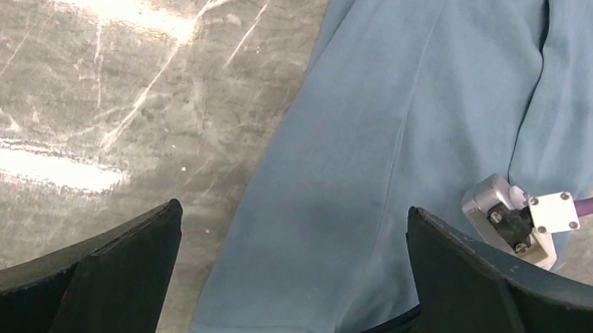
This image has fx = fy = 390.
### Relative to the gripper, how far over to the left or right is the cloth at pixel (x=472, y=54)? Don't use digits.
Right by thirteen centimetres

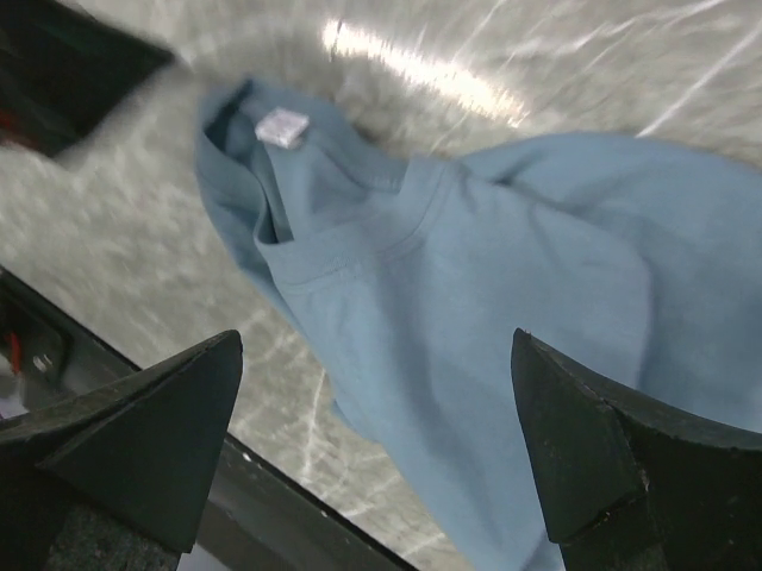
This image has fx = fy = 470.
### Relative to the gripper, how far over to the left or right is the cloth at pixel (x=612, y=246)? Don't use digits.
Right by twelve centimetres

